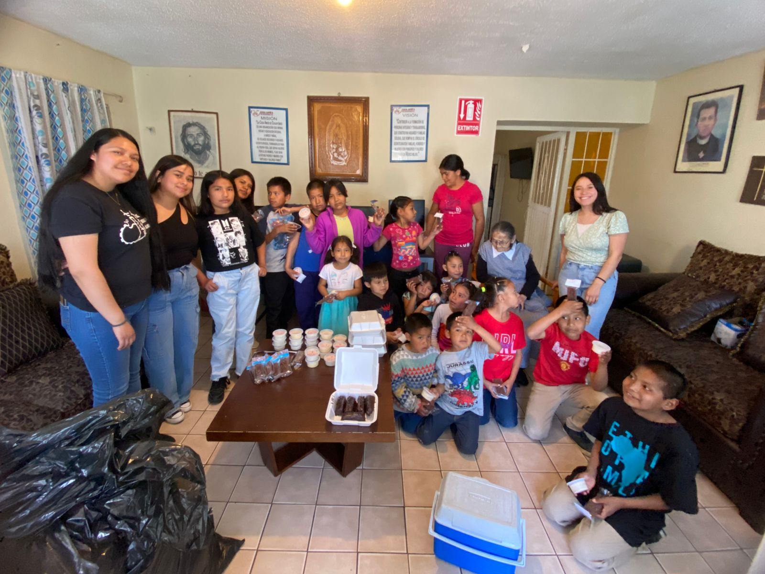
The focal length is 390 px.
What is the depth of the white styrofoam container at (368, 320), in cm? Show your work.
Edges: (348, 321), (384, 321)
True span ≈ 19.2 cm
Span in the image = 384 - 348 = 36 px
Distance = focal length · true span / span in the image = 390 · 19.2 / 36 = 208.0 cm
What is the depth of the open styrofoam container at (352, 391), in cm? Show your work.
Edges: (355, 347), (351, 425)
True span ≈ 36.9 cm
Span in the image = √((355 - 351)² + (425 - 347)²) = 78 px
Distance = focal length · true span / span in the image = 390 · 36.9 / 78 = 184.5 cm
